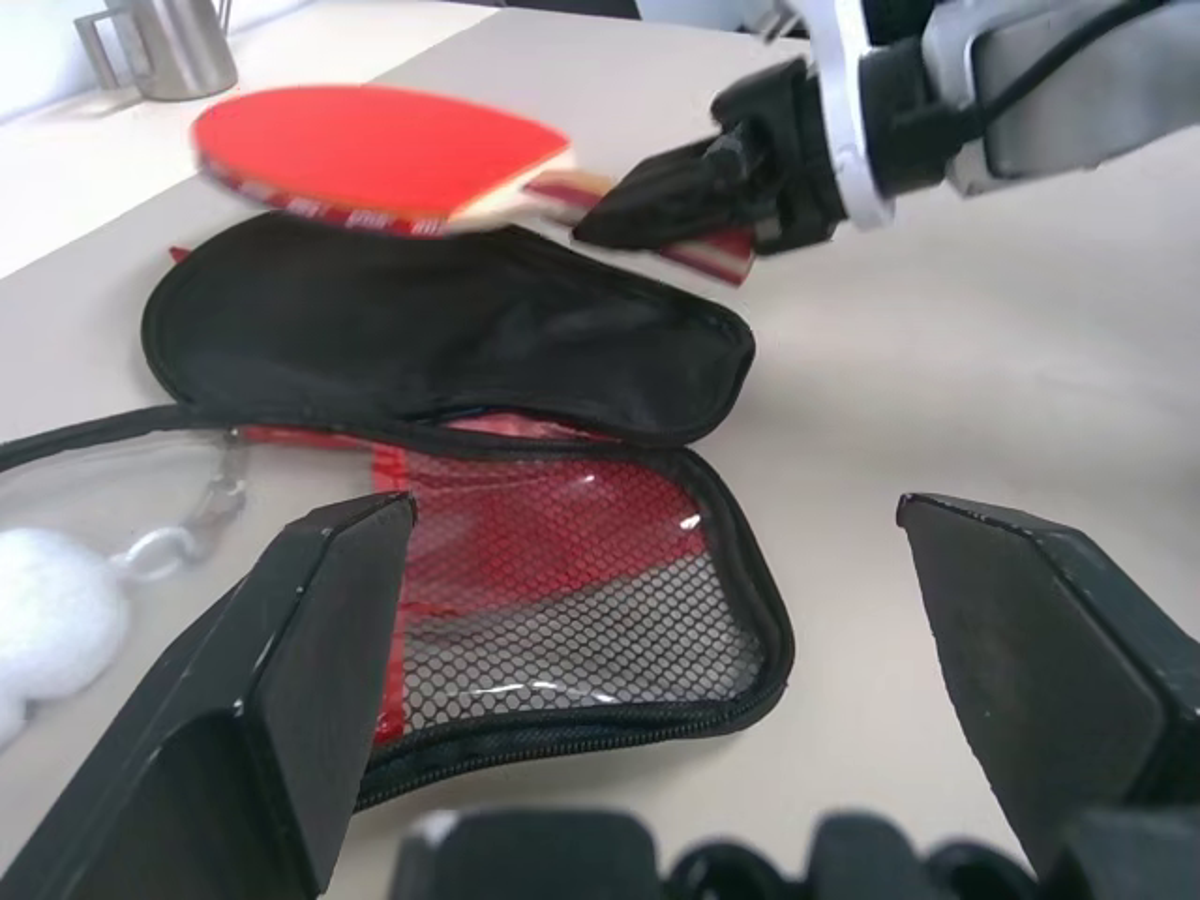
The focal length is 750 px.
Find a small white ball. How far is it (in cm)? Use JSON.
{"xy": [64, 608], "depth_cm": 20.5}
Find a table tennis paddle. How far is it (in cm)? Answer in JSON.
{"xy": [381, 186], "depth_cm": 27.6}
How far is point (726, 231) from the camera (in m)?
0.27
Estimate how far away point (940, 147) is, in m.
0.22
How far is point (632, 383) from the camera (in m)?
0.28
